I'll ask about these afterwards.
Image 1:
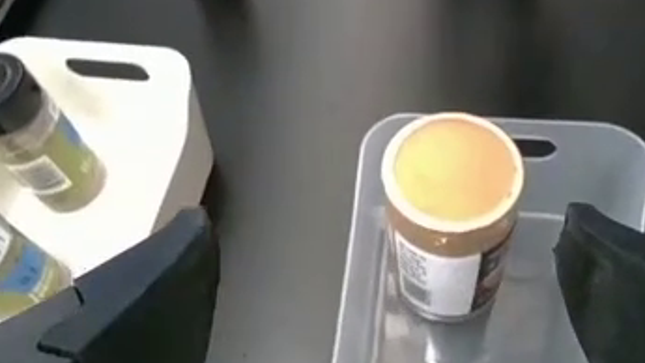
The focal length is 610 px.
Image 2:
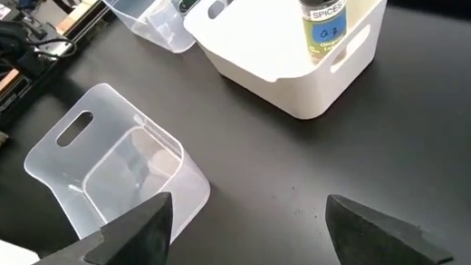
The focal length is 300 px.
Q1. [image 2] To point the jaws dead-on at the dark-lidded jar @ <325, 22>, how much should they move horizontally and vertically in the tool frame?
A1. Aligning the claw with the dark-lidded jar @ <325, 22> in the gripper frame takes 92 millimeters to the right and 77 millimeters up.

